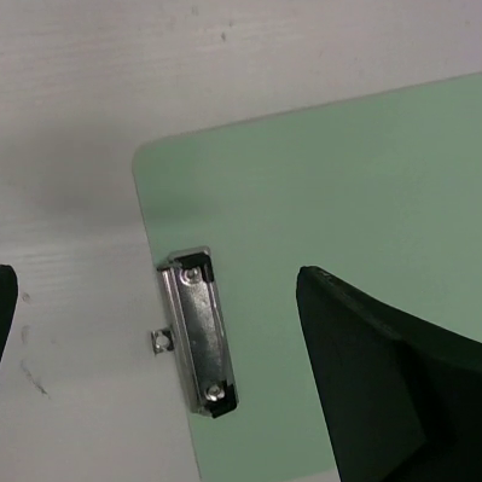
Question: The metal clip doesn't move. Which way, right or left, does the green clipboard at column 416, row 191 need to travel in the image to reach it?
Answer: left

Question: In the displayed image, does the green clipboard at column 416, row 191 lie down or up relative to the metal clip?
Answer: up

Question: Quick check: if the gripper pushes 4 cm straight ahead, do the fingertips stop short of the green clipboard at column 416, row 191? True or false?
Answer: true

